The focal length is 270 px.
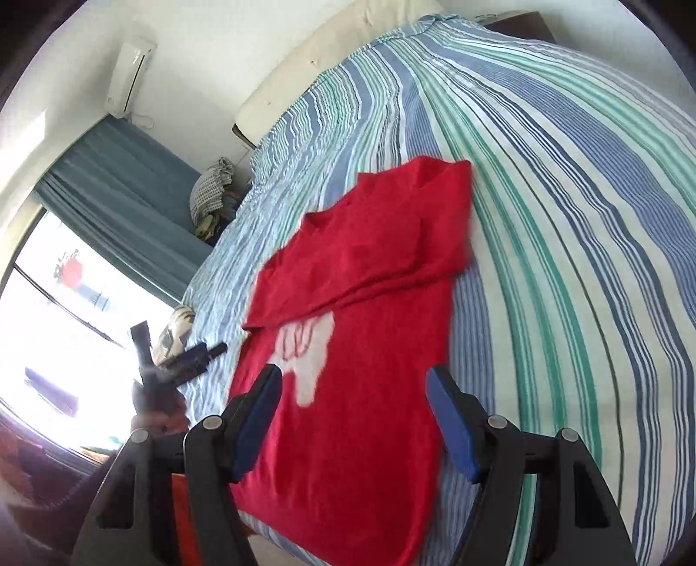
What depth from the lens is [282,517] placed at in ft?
0.608

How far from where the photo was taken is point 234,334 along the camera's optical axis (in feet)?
1.621

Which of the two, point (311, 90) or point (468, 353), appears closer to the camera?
point (468, 353)

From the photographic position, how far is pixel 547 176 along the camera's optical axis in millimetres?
176

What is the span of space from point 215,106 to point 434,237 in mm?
2312

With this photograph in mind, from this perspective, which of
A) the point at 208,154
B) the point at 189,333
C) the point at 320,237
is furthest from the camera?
the point at 208,154

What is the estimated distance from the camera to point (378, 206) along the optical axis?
32.3cm

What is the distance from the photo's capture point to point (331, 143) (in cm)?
85.9

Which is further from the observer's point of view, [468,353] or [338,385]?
[338,385]

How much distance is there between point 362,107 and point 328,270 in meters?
0.909

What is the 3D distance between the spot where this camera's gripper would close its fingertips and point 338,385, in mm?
104

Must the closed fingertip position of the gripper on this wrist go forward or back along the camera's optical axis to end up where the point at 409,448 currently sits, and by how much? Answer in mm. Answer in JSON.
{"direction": "forward", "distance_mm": 26}

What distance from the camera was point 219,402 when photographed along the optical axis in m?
0.408

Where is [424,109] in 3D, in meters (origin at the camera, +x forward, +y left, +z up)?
(0.420, -0.149, 0.381)

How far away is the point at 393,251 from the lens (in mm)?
256

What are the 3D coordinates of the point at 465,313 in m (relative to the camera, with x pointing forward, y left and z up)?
(0.188, -0.086, -0.009)

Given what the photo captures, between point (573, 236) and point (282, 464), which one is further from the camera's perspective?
point (282, 464)

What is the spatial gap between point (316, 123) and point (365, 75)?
36.2 centimetres

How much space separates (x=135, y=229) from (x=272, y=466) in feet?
7.355

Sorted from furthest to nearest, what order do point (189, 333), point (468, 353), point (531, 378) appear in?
point (189, 333)
point (468, 353)
point (531, 378)

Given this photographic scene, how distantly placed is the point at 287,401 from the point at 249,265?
486 millimetres

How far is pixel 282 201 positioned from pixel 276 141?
3.111ft

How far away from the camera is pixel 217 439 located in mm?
66

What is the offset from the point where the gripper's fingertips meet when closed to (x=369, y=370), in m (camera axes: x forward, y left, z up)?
(0.083, -0.015, -0.019)

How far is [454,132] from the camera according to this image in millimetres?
309

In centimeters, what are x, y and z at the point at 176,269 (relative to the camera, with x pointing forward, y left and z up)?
(183.9, 140.2, 25.4)

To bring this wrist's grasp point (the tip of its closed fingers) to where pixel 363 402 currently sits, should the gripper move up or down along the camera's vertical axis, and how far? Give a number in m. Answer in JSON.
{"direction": "down", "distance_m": 0.042}
